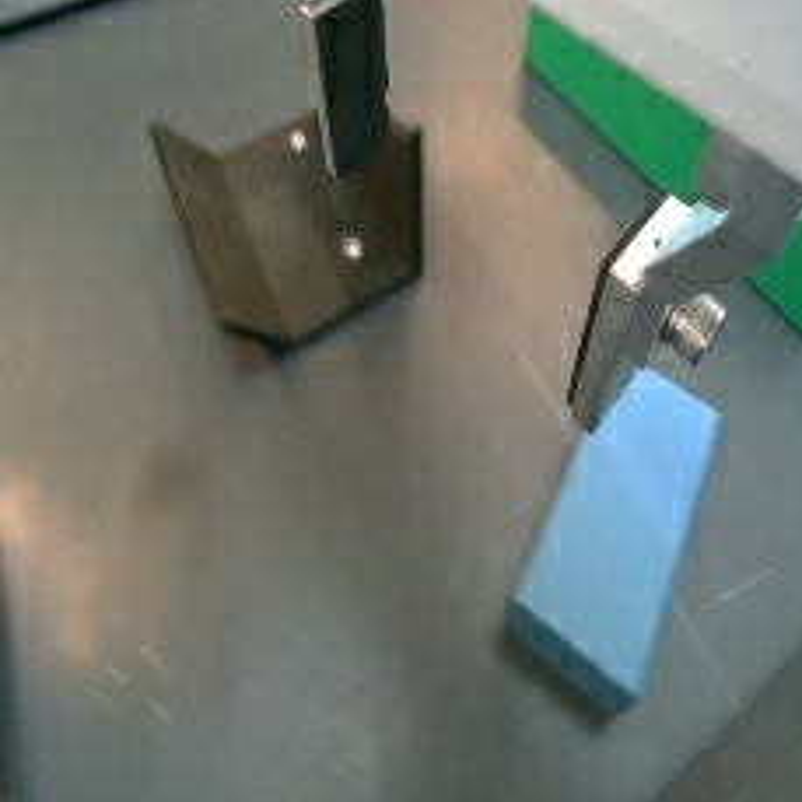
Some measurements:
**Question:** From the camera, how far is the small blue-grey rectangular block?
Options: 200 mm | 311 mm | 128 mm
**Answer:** 200 mm

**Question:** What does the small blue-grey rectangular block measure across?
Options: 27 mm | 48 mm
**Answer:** 48 mm

